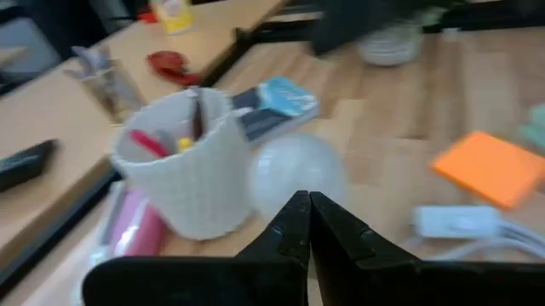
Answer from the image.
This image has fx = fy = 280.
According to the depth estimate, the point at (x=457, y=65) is 41.3 centimeters from the camera.
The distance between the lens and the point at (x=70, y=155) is 49.8 centimeters.
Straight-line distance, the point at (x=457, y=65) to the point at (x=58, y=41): 318.4 centimeters.
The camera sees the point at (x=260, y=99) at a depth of 46.6 centimeters.
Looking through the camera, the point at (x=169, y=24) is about 91.1 centimeters away.
